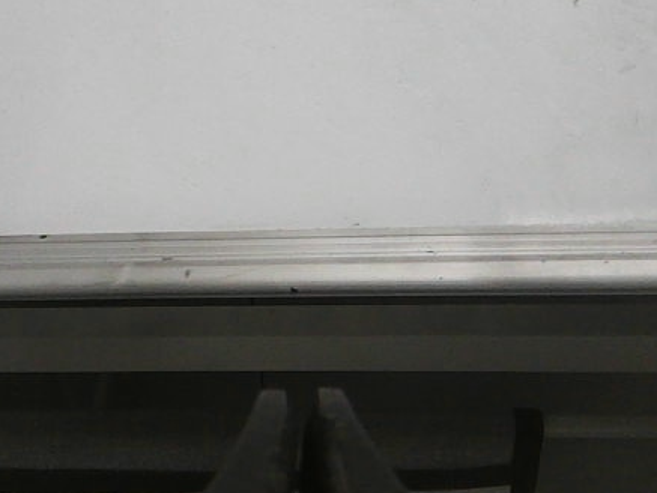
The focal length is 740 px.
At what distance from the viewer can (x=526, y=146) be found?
0.766ft

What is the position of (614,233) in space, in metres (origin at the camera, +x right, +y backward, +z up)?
(0.087, -0.232, 0.004)

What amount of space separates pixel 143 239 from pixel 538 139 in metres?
0.130

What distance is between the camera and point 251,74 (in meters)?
0.238

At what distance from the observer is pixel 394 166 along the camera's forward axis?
0.774 ft

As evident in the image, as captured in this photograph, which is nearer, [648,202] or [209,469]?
[648,202]

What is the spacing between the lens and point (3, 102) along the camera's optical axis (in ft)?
0.794

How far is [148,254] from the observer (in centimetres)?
24.0

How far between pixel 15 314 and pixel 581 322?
0.606 ft

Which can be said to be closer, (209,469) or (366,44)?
(366,44)

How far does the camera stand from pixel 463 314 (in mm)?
240

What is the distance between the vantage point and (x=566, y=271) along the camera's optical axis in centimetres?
22.9

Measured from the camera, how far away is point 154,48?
0.785 ft

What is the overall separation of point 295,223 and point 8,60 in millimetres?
109

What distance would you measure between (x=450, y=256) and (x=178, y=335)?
0.095 meters

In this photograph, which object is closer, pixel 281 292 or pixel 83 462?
pixel 281 292

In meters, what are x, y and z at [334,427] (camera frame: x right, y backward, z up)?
(0.001, -0.098, -0.024)

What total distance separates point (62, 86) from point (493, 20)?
14.0 cm

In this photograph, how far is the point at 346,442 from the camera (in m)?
0.095

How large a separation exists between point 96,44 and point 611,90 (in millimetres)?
164

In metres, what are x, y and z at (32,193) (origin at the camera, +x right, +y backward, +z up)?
(-0.098, -0.242, 0.018)
